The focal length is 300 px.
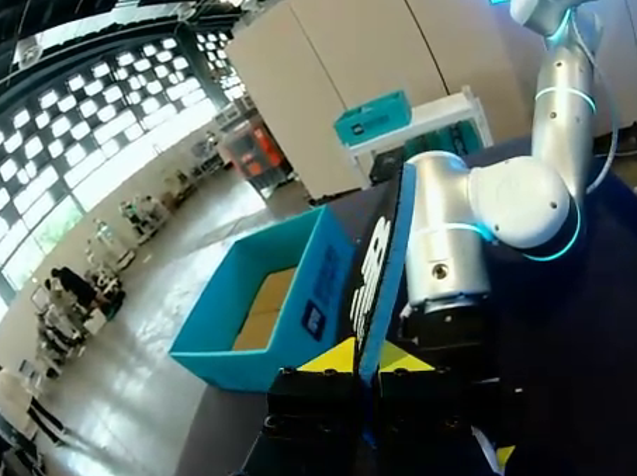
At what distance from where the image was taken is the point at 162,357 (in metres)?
2.666

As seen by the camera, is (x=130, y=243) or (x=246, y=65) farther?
(x=130, y=243)

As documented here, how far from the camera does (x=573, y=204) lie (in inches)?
9.11

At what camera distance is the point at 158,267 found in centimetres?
483.0

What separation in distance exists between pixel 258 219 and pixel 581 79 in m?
3.717

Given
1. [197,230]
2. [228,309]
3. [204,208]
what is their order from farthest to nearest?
[204,208] > [197,230] > [228,309]

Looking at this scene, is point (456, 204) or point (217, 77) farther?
point (217, 77)

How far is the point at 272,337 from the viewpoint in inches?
15.62

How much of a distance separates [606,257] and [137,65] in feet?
30.734

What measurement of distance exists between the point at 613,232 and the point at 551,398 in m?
0.311

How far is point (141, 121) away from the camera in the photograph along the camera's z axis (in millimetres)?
6504

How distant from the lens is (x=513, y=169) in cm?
24.8

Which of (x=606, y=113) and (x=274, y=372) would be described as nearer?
(x=274, y=372)

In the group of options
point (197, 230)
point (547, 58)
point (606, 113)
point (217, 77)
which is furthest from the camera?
point (217, 77)

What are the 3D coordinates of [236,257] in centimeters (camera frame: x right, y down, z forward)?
(-21.7, 5.2, 76.8)

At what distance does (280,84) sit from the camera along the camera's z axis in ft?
7.185

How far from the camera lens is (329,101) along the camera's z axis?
6.944 ft

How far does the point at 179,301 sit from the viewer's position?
3299 mm

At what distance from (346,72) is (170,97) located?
23.963 ft

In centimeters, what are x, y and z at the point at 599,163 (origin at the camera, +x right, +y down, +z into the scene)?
(61.8, -16.5, 42.4)

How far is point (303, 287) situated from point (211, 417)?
36.5 cm

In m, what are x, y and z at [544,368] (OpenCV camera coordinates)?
(0.276, 0.173, 0.268)
